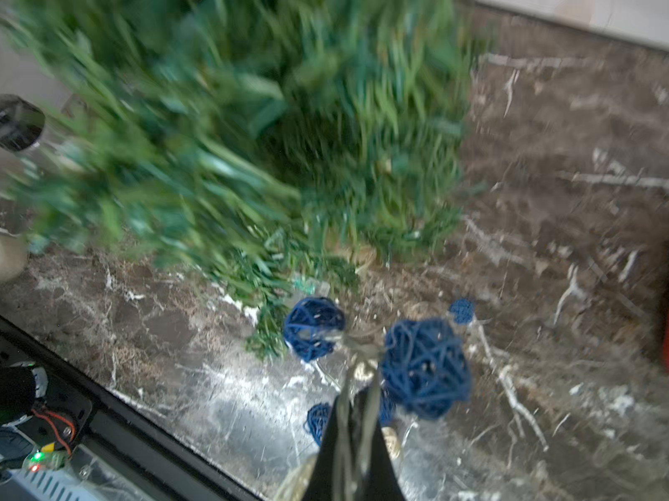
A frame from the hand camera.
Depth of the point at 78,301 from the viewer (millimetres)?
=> 422 millimetres.
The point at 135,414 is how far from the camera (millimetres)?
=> 372 millimetres.
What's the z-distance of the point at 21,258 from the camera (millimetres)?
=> 446 millimetres.
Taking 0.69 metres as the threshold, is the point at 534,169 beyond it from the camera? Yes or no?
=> No.
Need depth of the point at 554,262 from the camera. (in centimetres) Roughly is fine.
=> 33 centimetres.
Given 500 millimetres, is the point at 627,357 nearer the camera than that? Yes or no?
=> Yes.
